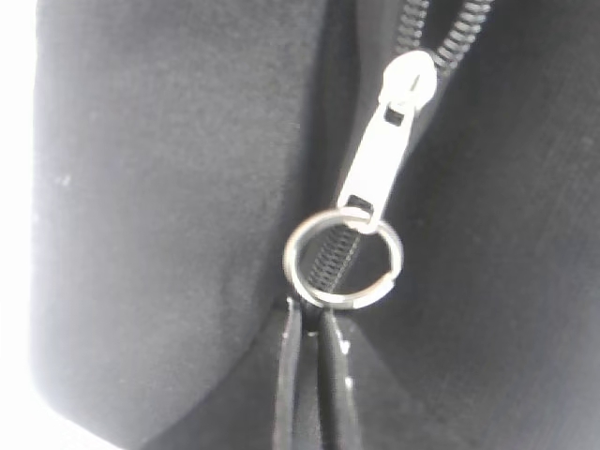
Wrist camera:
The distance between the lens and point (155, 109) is 0.138 meters.
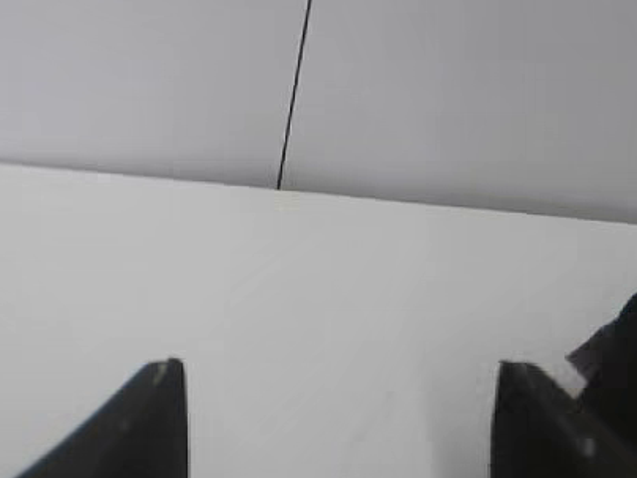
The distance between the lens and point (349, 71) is 0.543 meters.
